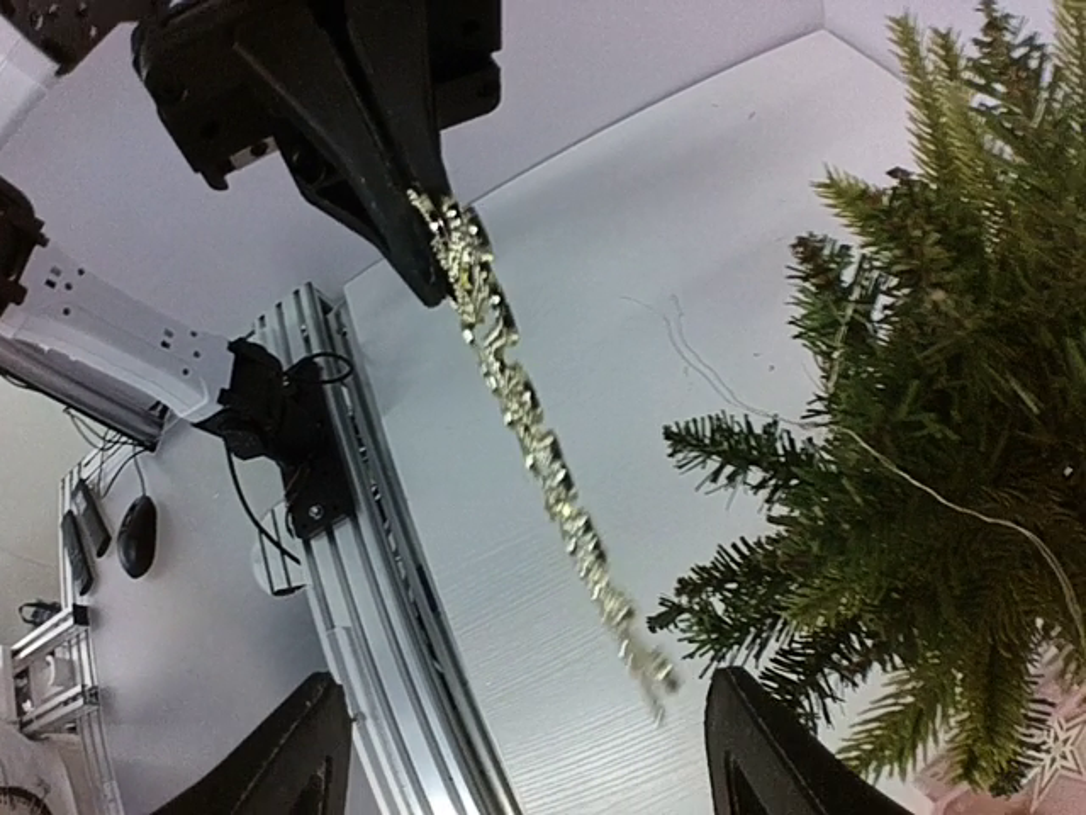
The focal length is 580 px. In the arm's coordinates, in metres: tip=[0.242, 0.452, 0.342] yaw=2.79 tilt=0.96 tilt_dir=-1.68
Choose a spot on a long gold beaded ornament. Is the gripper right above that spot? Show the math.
Long gold beaded ornament: pixel (462, 247)
Going straight down, the gripper lands at: (685, 675)
Error right in the picture ≈ -0.003 m
Error up in the picture ≈ 0.082 m
Picture right, in the arm's axes = (cos(yaw), sin(yaw)) = (cos(2.79), sin(2.79)) = (-0.939, 0.344)
Picture up, in the arm's axes = (-sin(yaw), cos(yaw)) = (-0.344, -0.939)
Move = error right × picture right + error up × picture up = -0.003 × (-0.939, 0.344) + 0.082 × (-0.344, -0.939) = (-0.025, -0.078) m
Goal = tip + move = (0.242, 0.452) + (-0.025, -0.078) = (0.217, 0.374) m
Distance to move = √((-0.025)² + (-0.078)²) = 0.082 m
Lined up (within 0.02 m)? 0.082 ≥ 0.02, so no
